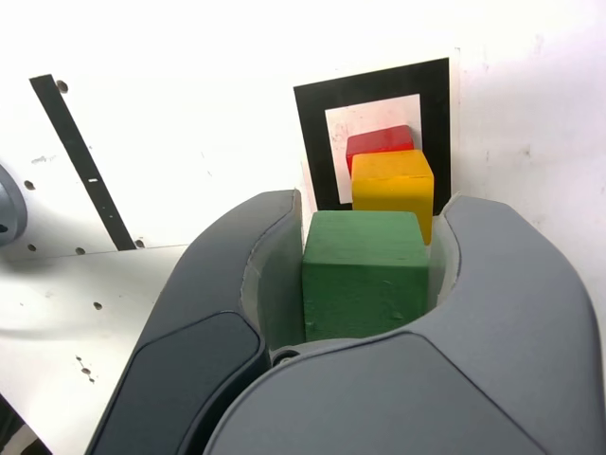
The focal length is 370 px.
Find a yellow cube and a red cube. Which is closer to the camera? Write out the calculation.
Yellow cube: pixel (392, 187), depth: about 18.5 cm
Red cube: pixel (378, 144), depth: about 22.5 cm
Depths: 18.5 < 22.5
Closer to the camera: yellow cube
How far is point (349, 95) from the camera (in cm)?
24.1
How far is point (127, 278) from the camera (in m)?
0.349
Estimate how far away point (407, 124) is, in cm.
24.4
